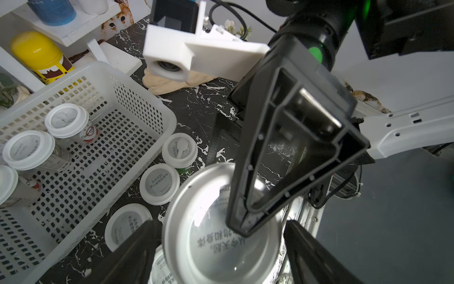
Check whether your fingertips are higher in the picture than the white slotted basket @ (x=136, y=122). no
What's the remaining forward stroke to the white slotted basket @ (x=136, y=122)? 32.5 centimetres
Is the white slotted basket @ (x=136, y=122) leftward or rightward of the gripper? left
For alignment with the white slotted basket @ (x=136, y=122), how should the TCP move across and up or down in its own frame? left by 22.3 centimetres / down by 6.5 centimetres
